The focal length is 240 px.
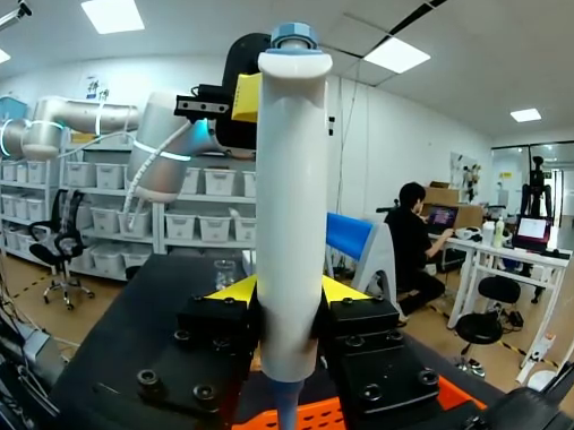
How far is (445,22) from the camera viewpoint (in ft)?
3.981

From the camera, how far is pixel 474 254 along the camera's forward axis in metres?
1.376

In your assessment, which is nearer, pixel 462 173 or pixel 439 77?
pixel 439 77

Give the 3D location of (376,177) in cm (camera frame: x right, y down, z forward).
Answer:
(124.0, -50.8, 312.0)

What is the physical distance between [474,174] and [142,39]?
6058 millimetres

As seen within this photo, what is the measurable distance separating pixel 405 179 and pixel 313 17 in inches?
103.46

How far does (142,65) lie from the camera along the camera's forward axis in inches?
81.76

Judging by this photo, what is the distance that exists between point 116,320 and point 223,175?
1760 millimetres

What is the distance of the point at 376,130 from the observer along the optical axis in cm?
304.7

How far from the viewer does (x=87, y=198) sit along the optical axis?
2018mm

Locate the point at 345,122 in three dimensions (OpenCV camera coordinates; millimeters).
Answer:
(771, -1193, 2886)

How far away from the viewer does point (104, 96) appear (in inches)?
78.35

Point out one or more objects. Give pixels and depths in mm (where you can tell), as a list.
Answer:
- white pipette (291, 209): 79 mm
- orange bin (319, 428)

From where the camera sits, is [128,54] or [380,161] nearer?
[128,54]

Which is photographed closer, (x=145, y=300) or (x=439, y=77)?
(x=145, y=300)

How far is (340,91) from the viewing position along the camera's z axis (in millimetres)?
2823

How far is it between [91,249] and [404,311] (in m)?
2.950

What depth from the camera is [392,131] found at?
10.271 feet
